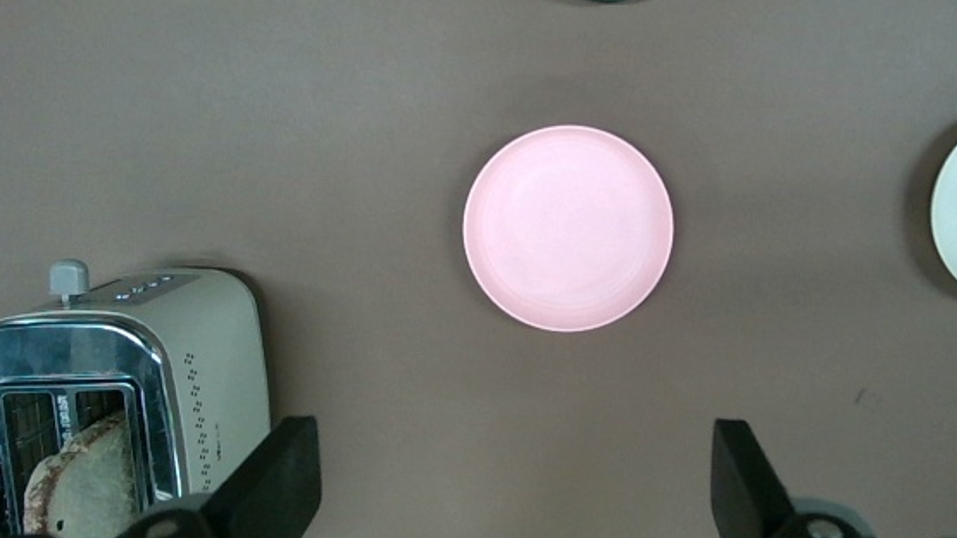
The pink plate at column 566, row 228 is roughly 20.0 cm across.
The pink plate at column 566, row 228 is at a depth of 64.9 cm.
